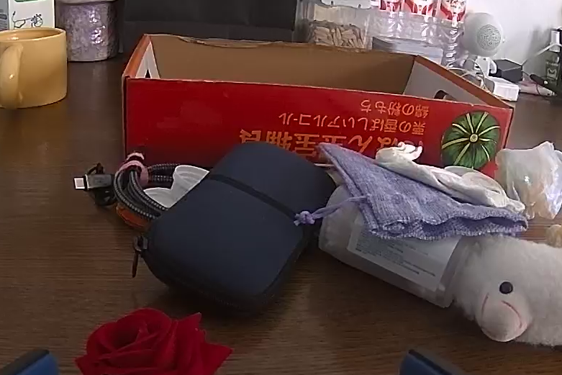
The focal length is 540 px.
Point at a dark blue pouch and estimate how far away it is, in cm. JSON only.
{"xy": [241, 231], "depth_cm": 27.3}
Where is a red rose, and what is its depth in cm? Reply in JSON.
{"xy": [147, 368], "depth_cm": 18.4}
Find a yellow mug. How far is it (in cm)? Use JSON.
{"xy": [25, 76], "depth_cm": 53.1}
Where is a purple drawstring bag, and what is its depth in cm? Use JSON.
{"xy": [414, 202], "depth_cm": 26.9}
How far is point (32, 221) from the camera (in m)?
0.336
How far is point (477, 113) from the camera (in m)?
0.413
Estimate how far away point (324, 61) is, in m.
0.610
